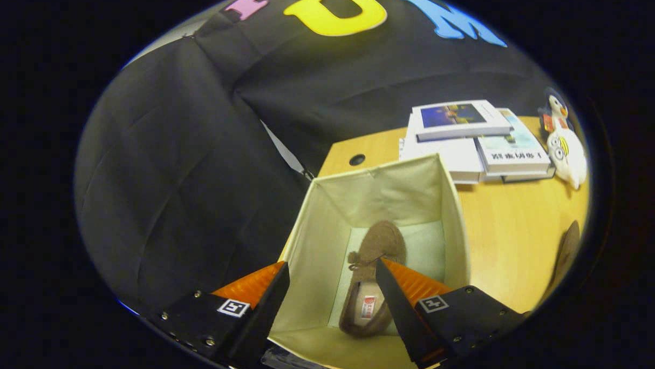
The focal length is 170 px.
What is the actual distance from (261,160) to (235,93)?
14.08 inches

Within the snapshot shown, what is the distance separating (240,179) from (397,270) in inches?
25.14

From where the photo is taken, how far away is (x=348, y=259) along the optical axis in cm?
30.0

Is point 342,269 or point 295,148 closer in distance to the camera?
point 342,269

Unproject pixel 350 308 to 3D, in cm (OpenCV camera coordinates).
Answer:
(3.5, 22.8, 20.7)

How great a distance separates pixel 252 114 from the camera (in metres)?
0.619

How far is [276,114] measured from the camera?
62.9 cm

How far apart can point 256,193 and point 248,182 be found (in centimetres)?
5.7

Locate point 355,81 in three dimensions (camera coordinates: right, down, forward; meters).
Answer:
(0.087, -0.381, 0.457)

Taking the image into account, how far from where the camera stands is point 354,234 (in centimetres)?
33.5

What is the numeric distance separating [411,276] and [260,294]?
10.5 centimetres

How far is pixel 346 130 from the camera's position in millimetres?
629

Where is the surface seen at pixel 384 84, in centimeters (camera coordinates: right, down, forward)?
(17.8, -36.5, 43.9)

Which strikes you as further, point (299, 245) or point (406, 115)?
point (406, 115)

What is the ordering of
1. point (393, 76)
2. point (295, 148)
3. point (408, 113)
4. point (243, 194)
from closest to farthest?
point (393, 76)
point (408, 113)
point (243, 194)
point (295, 148)

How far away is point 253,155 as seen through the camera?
0.646 m

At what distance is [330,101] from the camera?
54.4 centimetres

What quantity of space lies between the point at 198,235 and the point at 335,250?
0.506 m

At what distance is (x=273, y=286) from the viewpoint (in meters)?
0.095

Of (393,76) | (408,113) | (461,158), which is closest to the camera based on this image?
(461,158)

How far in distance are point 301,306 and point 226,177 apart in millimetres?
554

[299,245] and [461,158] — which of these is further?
[461,158]

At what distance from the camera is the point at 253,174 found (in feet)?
2.136
